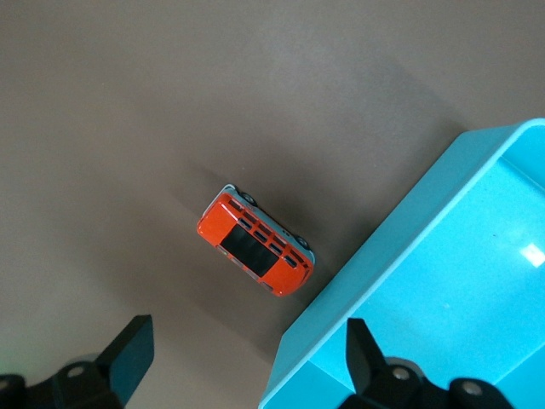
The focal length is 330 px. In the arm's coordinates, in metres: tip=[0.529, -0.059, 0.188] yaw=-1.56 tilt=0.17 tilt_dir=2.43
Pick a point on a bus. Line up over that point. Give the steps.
Bus: at (256, 242)
Spot straight below the gripper: (281, 223)
Gap right in the picture ≈ -0.020 m
Gap up in the picture ≈ -0.008 m
Picture right, in the arm's axes = (cos(yaw), sin(yaw)) = (cos(-1.56), sin(-1.56)) = (0.011, -1.000)
Picture up, in the arm's axes = (-sin(yaw), cos(yaw)) = (1.000, 0.011)
Move = gap right × picture right + gap up × picture up = -0.020 × (0.011, -1.000) + (-0.008) × (1.000, 0.011) = (-0.008, 0.020) m
New position = tip + move = (0.529, -0.059) + (-0.008, 0.020) = (0.521, -0.039) m
Distance to move = √((-0.008)² + 0.020²) = 0.022 m
Lined up before the move (within 0.02 m)? 0.022 ≥ 0.02, so no
